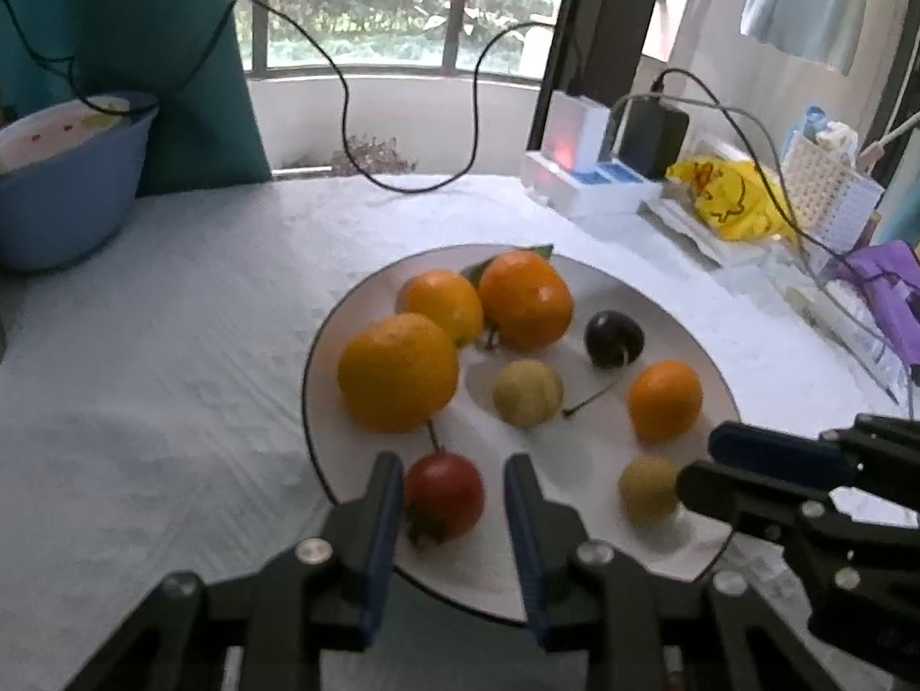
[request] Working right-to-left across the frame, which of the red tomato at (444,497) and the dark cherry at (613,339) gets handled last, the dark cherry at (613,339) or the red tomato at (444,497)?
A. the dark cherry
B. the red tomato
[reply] B.
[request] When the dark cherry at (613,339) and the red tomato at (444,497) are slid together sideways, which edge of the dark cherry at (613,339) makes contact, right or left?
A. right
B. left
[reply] B.
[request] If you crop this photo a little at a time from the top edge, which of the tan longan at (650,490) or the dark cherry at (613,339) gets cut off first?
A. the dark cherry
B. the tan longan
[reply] A.
